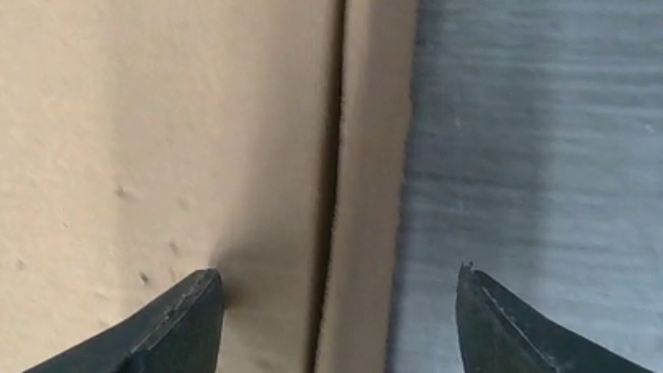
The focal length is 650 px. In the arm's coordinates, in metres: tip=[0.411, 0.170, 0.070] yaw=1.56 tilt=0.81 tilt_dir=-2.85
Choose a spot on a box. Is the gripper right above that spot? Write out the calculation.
Box: at (120, 26)
Where the gripper would land: (333, 279)
Offset right in the image ≈ -0.049 m
Offset up in the image ≈ 0.058 m
Image right, in the arm's axes = (cos(yaw), sin(yaw)) = (cos(1.56), sin(1.56)) = (0.011, 1.000)
Image up, in the arm's axes = (-sin(yaw), cos(yaw)) = (-1.000, 0.011)
Move = offset right * image right + offset up * image up = -0.049 * (0.011, 1.000) + 0.058 * (-1.000, 0.011) = (-0.059, -0.048) m
Goal = tip + move = (0.411, 0.170) + (-0.059, -0.048) = (0.352, 0.122) m
Length of the move = sqrt((-0.059)^2 + (-0.048)^2) = 0.076 m
Lined up (within 0.02 m)? 0.076 >= 0.02, so no
